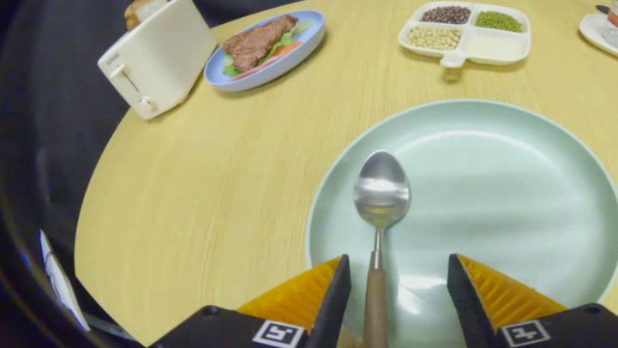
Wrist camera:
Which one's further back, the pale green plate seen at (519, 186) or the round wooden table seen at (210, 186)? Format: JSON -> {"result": "round wooden table"}
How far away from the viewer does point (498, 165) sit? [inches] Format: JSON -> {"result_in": 6.5}
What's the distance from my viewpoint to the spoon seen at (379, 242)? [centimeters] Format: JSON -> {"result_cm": 16.4}
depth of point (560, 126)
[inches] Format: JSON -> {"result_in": 5.3}
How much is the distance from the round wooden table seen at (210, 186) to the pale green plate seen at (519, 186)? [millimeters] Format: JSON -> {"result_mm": 273}
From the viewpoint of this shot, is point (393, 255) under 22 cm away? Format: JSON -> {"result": true}
